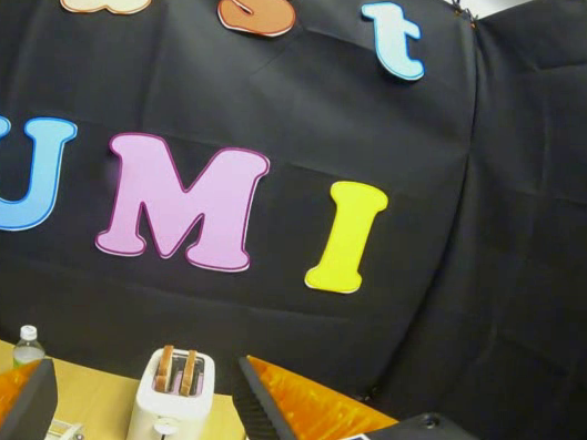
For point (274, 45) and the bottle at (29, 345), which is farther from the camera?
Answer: Point (274, 45)
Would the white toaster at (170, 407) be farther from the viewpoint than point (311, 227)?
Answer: Nope
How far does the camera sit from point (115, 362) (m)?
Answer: Approximately 0.748 m
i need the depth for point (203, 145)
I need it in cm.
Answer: Approximately 75.5 cm
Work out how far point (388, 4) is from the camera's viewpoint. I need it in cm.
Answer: Approximately 85.5 cm
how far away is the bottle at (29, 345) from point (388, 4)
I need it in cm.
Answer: Approximately 127.5 cm
